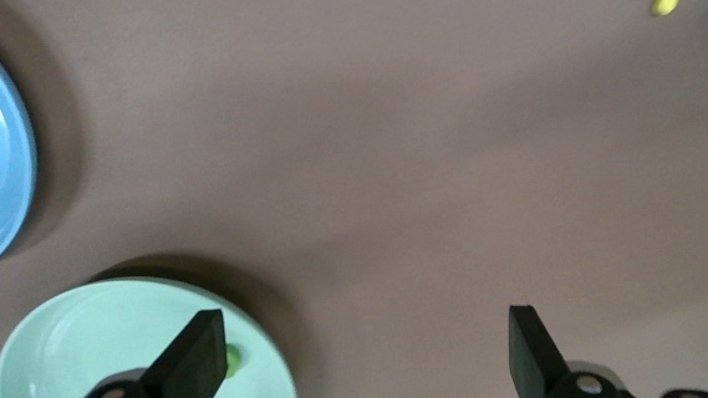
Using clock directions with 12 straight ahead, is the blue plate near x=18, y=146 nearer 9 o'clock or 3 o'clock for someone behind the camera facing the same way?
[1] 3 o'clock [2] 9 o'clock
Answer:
[2] 9 o'clock
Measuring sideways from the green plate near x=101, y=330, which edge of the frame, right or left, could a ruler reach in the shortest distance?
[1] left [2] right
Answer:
[1] left
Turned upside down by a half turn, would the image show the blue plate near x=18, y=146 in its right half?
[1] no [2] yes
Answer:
[2] yes
